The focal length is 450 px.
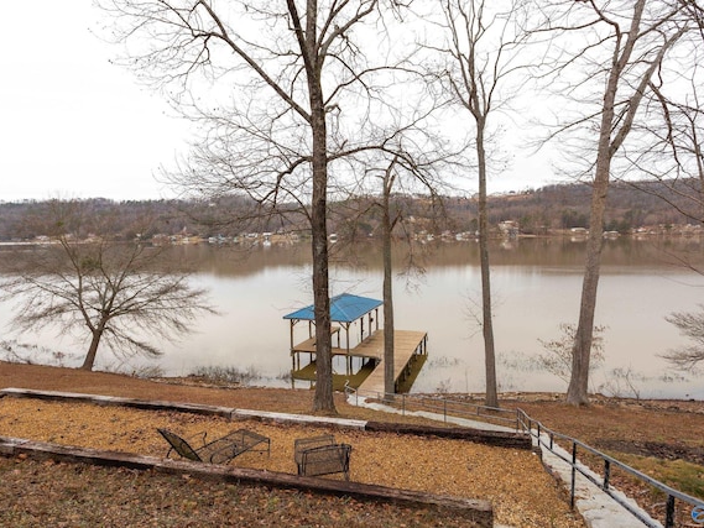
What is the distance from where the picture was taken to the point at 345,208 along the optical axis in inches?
365

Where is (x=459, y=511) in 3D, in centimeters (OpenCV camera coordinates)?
(98, 224, 408)

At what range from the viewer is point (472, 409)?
12.1 meters

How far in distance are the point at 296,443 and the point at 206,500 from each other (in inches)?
51.6

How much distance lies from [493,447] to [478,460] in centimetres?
55

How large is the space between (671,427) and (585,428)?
7.77 ft

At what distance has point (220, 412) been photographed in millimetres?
6986

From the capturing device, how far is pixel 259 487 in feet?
14.9

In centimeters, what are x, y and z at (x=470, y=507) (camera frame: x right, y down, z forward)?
(108, 221, 408)

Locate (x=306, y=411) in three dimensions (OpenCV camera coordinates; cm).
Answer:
(-83, 268, 822)

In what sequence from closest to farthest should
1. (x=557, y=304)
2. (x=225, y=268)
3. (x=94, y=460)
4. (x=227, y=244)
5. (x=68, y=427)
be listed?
(x=94, y=460) < (x=68, y=427) < (x=227, y=244) < (x=557, y=304) < (x=225, y=268)

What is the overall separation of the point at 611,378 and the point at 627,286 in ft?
52.9

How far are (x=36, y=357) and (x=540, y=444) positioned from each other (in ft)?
73.0

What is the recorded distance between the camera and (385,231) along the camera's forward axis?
39.6 ft

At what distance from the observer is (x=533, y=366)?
18129 millimetres

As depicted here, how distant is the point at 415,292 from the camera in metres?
32.6

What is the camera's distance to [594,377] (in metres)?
16.9

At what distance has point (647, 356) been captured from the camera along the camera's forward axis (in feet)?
60.8

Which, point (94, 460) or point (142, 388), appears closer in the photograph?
point (94, 460)

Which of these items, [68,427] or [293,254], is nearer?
[68,427]

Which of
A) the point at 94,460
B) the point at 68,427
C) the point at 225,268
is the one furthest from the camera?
the point at 225,268

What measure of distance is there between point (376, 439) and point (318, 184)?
13.4 ft

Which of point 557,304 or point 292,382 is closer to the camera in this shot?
point 292,382
